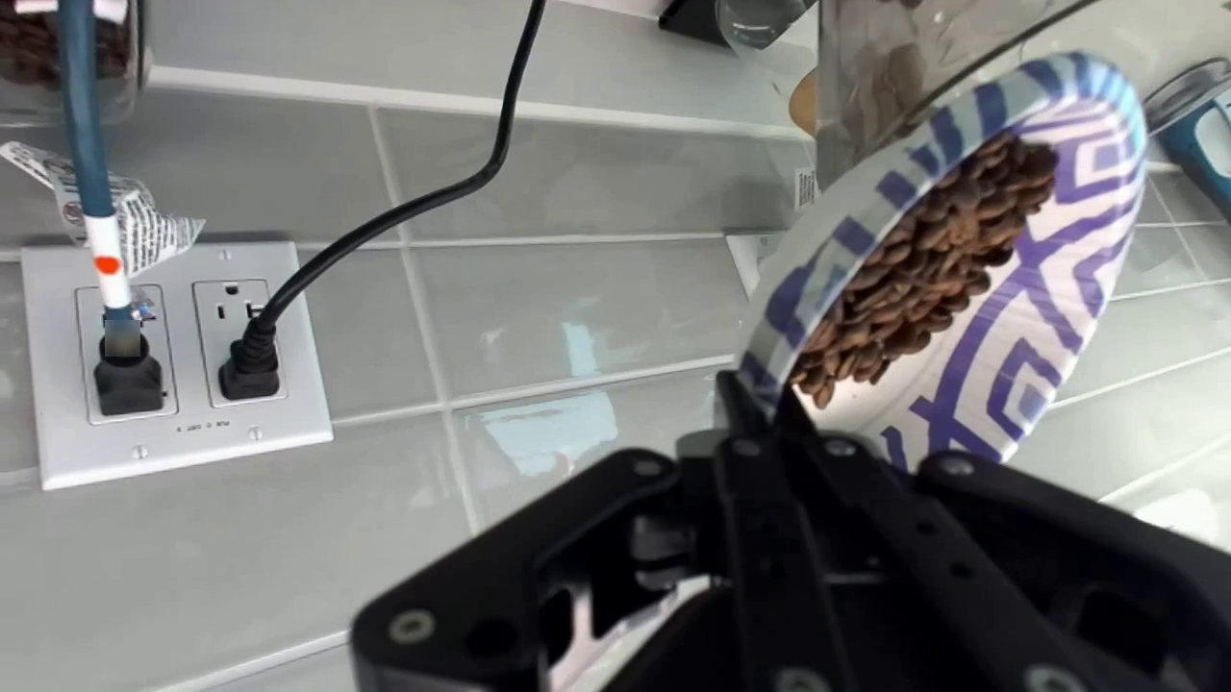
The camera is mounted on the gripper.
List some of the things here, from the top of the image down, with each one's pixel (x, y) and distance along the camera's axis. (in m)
1. clear container: [31, 93], 0.338 m
2. white electrical outlet: [200, 299], 0.352 m
3. black power cord: [250, 371], 0.322 m

